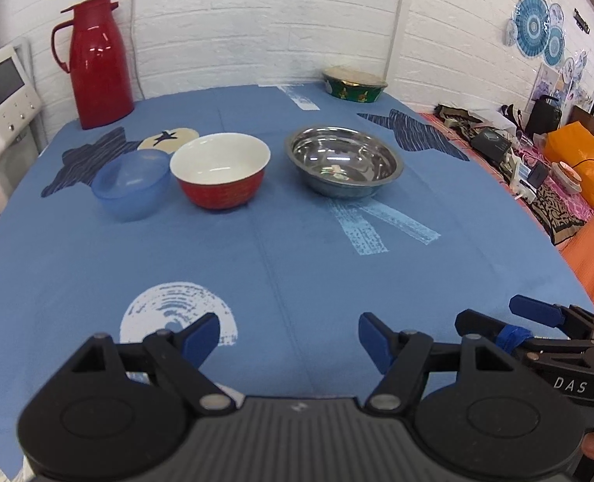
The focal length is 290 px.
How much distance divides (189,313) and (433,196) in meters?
0.338

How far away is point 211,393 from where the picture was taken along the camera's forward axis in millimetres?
62

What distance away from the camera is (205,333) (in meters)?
0.118

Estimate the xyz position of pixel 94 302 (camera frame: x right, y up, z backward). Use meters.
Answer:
(-0.190, -0.056, -0.219)

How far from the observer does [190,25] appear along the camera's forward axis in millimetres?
494

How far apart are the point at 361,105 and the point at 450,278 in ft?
1.572

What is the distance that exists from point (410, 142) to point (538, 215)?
0.406m

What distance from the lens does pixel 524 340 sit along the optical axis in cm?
11.3

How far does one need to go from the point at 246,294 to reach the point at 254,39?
0.625 m

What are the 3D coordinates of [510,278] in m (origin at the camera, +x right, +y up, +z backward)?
(0.258, -0.044, -0.280)

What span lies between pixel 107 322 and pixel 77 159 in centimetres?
35.1

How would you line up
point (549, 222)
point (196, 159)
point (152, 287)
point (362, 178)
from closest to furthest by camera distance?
point (152, 287), point (196, 159), point (362, 178), point (549, 222)

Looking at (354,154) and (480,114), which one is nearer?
(354,154)

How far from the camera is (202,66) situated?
58.1cm

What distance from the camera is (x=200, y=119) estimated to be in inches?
19.11

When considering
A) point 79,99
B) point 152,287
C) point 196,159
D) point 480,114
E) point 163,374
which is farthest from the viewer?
point 480,114

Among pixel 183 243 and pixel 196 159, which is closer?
pixel 183 243

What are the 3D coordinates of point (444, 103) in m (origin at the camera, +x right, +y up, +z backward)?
(0.518, 0.488, -0.847)

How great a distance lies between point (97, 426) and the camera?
1.63 inches

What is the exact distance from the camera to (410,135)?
0.507 m

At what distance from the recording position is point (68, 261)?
9.64 inches

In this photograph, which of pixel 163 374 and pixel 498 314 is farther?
pixel 498 314

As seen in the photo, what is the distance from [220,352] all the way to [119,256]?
0.151m
